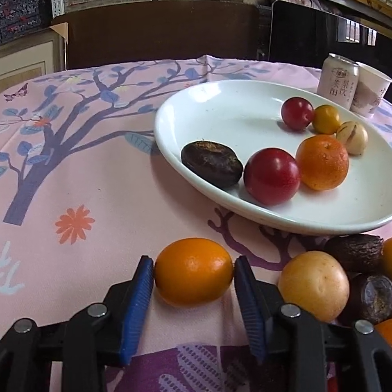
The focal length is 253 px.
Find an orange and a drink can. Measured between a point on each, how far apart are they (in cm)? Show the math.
Orange: at (193, 272), depth: about 11.5 cm
Drink can: at (338, 80), depth: about 31.7 cm
Offset in the image plane: about 32.0 cm
Depth offset = 31.7 - 11.5 = 20.2 cm
Total distance = sqrt(offset in the image plane^2 + depth offset^2) = sqrt(32.0^2 + 20.2^2) = 37.8 cm
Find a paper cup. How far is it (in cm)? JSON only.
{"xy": [371, 89], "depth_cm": 31.3}
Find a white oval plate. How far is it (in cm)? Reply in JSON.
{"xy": [221, 115], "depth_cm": 28.3}
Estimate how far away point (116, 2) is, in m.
0.797
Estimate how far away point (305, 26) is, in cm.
81.2
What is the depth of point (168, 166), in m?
0.221
